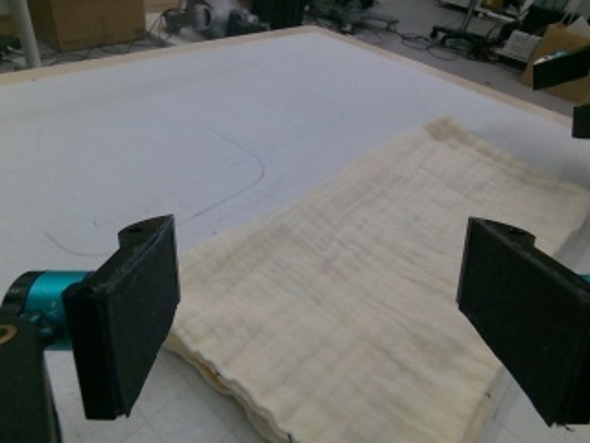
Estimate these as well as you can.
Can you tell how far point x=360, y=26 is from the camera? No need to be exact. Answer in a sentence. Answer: Seen from the camera, point x=360, y=26 lies at a depth of 326cm.
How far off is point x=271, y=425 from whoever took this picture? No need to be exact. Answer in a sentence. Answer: Point x=271, y=425 appears at a camera distance of 14cm.
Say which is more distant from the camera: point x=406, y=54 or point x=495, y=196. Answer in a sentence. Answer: Given point x=406, y=54 and point x=495, y=196, the farther one from the lens is point x=406, y=54.
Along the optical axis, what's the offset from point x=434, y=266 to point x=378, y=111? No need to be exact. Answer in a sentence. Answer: Relative to point x=434, y=266, point x=378, y=111 is further back by 16cm.
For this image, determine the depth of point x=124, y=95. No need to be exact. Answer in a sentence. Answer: In camera coordinates, point x=124, y=95 has a depth of 34cm.
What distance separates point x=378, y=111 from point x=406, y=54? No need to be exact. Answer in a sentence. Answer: Measured in 3D, the distance from point x=378, y=111 to point x=406, y=54 is 280cm.
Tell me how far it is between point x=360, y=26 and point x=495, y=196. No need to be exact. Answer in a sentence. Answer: The direct distance between point x=360, y=26 and point x=495, y=196 works out to 337cm.
